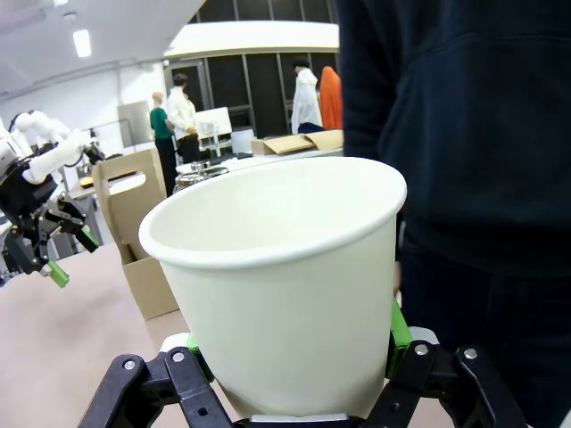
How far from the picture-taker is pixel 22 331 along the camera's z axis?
0.402 meters

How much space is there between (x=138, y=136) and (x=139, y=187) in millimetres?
5945

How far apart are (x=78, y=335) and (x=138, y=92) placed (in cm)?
618.9

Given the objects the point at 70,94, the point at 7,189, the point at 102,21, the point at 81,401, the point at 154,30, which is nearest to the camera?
the point at 81,401

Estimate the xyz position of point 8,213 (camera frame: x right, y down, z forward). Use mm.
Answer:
(-372, -10, 322)

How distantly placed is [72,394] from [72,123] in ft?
20.553

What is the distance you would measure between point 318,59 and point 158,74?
11.312 ft

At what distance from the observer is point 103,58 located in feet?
14.578

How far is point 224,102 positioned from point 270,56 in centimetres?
143.0

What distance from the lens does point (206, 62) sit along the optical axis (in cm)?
570.5

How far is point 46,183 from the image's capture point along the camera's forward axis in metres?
0.350

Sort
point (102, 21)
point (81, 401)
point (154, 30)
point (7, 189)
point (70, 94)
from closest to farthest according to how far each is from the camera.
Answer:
point (81, 401) < point (7, 189) < point (102, 21) < point (154, 30) < point (70, 94)

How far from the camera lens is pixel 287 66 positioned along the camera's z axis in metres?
6.516

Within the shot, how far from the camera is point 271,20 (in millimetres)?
5888

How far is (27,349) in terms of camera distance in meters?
0.355

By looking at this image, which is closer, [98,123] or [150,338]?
[150,338]

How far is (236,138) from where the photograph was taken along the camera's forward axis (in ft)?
16.409

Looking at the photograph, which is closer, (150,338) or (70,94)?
(150,338)

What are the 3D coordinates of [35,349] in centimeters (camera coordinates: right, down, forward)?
(-37.7, 19.4, 35.7)

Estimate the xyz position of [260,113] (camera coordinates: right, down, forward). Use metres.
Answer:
(-0.529, -2.226, 6.499)

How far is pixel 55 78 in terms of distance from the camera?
448.9 cm

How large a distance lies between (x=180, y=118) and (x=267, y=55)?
327.6 centimetres

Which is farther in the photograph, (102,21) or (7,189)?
(102,21)
